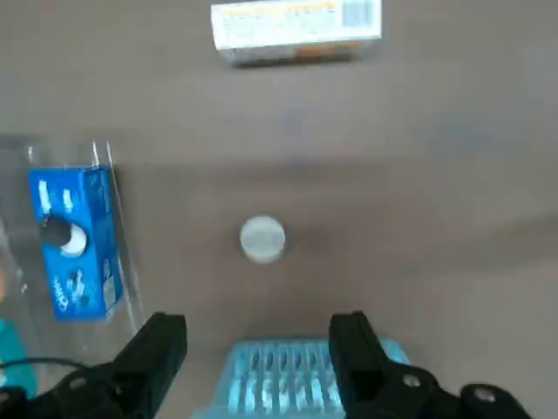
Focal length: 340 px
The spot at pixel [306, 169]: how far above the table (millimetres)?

About 0 mm

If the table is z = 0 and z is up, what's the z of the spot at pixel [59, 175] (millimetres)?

About 83 mm

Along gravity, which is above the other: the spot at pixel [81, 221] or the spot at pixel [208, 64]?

The spot at pixel [81, 221]

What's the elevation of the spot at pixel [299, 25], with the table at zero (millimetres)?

About 98 mm

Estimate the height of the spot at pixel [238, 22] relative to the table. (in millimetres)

About 95 mm

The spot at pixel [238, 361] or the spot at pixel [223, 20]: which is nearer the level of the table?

The spot at pixel [238, 361]

